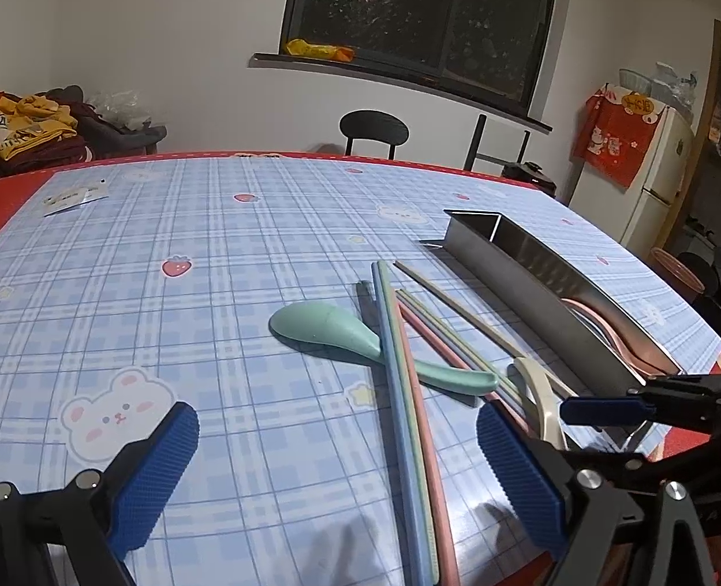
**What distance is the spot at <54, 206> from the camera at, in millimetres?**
From the viewpoint of this photo, the spot at <54, 206> is 299 mm away.

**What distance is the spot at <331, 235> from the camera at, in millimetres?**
From the viewpoint of this photo, the spot at <331, 235> is 347 mm away.

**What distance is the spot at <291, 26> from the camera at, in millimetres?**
From the viewpoint of this photo, the spot at <291, 26> is 1060 mm away.

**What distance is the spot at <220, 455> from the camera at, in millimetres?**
From the viewpoint of this photo, the spot at <220, 455> is 144 mm away.

